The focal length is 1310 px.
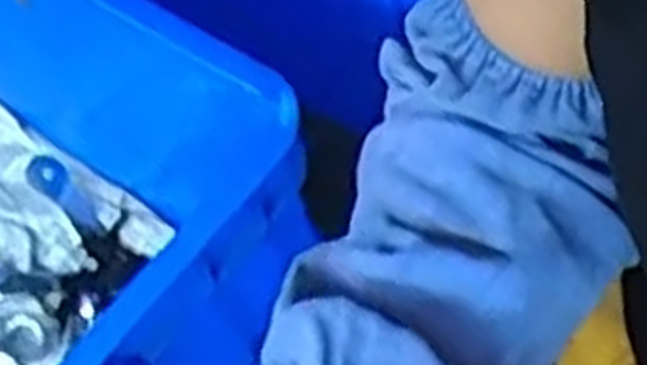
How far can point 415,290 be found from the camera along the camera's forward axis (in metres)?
0.390

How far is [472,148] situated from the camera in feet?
1.384

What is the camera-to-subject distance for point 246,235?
20.43 inches

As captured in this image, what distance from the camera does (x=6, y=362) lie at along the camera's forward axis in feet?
2.353

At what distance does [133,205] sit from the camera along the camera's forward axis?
0.732 metres

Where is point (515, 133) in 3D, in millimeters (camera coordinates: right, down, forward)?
(62, -16, 423)

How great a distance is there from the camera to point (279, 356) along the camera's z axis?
37.2 centimetres

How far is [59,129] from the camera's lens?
780mm

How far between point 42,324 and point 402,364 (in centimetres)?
38.8

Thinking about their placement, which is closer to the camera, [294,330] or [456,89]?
[294,330]

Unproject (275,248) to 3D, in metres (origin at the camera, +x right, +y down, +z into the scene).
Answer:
(-0.019, 0.027, 0.542)

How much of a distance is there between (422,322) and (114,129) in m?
0.412

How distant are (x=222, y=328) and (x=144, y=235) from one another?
186 millimetres

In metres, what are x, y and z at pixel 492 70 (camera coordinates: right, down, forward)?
(0.056, -0.037, 0.427)

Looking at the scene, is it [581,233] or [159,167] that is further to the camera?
[159,167]

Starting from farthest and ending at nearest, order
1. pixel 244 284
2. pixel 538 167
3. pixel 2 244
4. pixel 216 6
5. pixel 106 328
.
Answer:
pixel 216 6
pixel 2 244
pixel 244 284
pixel 106 328
pixel 538 167

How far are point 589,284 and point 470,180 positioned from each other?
2.19 inches

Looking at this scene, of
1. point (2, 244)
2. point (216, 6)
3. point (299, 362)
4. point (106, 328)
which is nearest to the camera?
point (299, 362)

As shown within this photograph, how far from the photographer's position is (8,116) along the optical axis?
0.789 metres

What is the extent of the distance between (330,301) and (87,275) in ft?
1.217

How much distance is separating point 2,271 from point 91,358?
0.258 m

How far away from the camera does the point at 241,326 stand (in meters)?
0.549

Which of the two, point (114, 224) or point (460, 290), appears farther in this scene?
point (114, 224)
